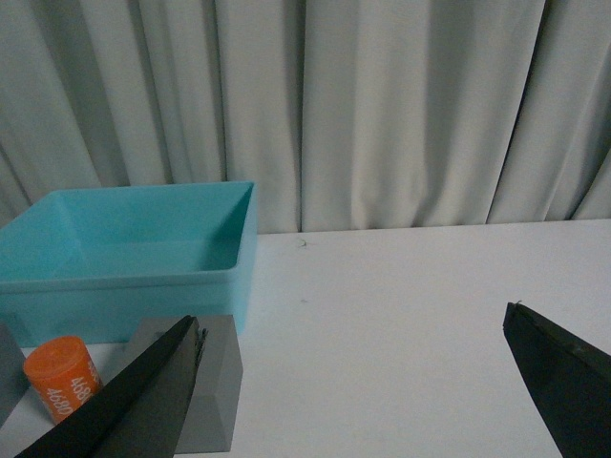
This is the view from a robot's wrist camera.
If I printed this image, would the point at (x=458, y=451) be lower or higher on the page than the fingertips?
The point at (x=458, y=451) is lower in the image.
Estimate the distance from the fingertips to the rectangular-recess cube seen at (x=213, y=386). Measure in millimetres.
About 232 mm.
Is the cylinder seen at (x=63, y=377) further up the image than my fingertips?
No.
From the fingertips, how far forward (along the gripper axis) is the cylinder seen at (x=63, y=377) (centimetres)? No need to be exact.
It's 14 cm.
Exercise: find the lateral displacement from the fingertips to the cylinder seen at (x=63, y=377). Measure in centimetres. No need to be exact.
Looks like 21 cm left.
